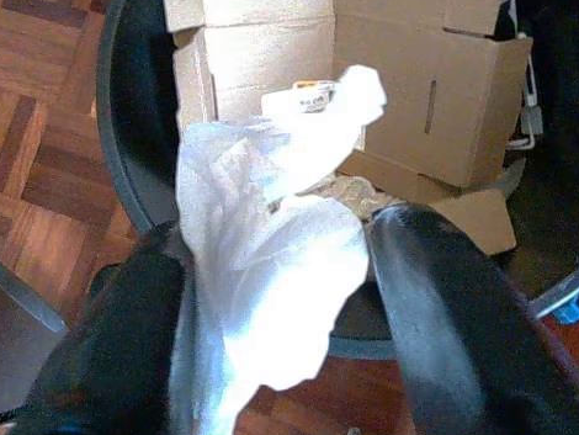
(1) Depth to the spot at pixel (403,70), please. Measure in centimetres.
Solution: 35.5 centimetres
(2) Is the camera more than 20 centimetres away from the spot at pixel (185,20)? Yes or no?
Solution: Yes
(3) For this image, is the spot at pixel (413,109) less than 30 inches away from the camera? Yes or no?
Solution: Yes
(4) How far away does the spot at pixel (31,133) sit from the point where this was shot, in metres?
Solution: 0.635 metres
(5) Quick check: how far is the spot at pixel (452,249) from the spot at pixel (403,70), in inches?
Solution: 12.0 inches
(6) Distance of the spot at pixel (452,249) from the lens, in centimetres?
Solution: 7.6 centimetres
